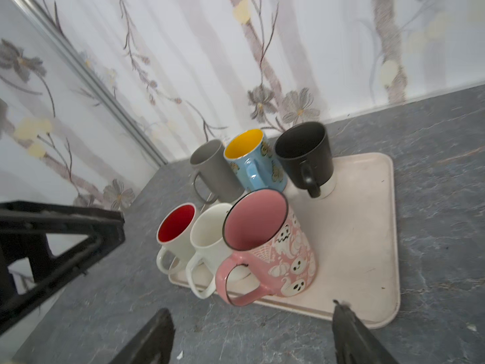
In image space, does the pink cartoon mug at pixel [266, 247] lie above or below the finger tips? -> Above
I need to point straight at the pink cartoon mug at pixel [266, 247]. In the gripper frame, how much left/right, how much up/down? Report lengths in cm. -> Right by 1.8 centimetres / down by 6.6 centimetres
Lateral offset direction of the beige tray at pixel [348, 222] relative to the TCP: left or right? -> Right
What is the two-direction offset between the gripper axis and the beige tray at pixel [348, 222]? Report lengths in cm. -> Right by 14.8 centimetres / down by 10.3 centimetres
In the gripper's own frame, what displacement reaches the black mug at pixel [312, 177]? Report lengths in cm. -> Right by 9.0 centimetres / down by 3.8 centimetres / forward by 23.1 centimetres
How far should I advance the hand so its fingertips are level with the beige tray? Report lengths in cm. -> Approx. 22.0 centimetres
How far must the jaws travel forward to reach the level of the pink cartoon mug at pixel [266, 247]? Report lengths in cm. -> Approx. 12.4 centimetres
